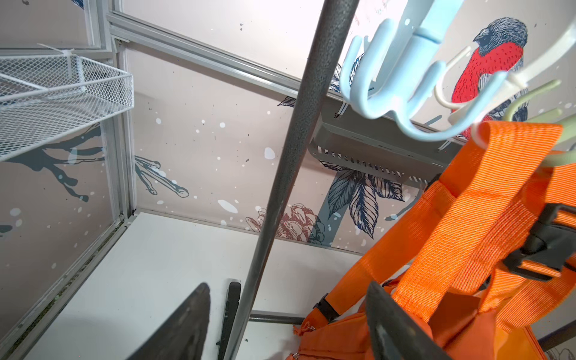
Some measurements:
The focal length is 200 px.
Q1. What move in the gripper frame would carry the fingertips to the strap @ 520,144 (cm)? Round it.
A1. Right: 16 centimeters; up: 4 centimeters; forward: 7 centimeters

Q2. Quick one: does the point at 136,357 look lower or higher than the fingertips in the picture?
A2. Lower

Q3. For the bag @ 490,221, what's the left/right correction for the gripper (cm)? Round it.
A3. Right: 16 centimeters

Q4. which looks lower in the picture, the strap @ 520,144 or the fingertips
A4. The fingertips

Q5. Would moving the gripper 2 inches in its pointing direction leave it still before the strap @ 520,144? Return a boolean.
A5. True

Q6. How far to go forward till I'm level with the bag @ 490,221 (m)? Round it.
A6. ~0.06 meters

